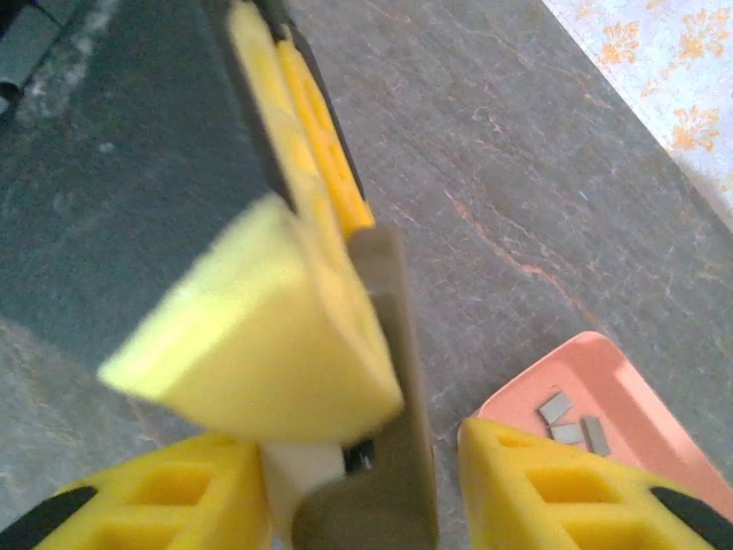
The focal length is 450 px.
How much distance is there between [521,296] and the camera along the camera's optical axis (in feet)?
1.19

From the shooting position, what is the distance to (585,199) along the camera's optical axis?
44.1cm

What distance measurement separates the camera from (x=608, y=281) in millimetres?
396

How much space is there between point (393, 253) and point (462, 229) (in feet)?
1.04

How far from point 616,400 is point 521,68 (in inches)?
15.38

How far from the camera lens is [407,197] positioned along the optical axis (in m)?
0.38

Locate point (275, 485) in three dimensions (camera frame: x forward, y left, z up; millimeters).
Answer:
(79, 17, -38)

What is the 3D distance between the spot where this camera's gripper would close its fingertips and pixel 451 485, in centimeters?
21.5

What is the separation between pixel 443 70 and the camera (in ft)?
1.58

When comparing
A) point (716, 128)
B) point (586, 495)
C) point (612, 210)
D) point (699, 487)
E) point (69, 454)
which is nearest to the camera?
point (586, 495)

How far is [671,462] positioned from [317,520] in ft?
1.04

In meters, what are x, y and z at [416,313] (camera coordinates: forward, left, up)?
(0.329, -0.033, -0.031)

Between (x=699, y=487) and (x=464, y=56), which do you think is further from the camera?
(x=464, y=56)

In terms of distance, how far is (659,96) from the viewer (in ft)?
1.70

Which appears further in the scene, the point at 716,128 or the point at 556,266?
the point at 716,128

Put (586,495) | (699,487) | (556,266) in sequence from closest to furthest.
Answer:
(586,495) < (699,487) < (556,266)

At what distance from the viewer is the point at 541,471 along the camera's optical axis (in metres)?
0.07

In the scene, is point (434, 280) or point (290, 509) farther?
point (434, 280)

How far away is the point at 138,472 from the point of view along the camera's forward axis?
0.222 feet

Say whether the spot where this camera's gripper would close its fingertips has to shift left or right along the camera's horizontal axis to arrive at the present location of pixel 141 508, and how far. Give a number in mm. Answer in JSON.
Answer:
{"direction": "left", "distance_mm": 31}

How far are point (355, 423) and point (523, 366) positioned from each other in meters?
0.29

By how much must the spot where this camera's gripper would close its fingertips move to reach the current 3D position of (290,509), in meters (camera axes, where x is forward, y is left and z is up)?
(-0.014, 0.015, -0.007)

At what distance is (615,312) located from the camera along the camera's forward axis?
38.2 centimetres

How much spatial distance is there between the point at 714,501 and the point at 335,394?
1.128 ft

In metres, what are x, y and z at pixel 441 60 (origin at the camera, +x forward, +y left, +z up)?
(0.489, -0.077, 0.232)

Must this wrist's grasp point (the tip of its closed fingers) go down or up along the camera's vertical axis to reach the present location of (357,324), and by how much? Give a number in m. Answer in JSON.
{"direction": "up", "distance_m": 0.028}

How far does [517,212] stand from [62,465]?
375 mm
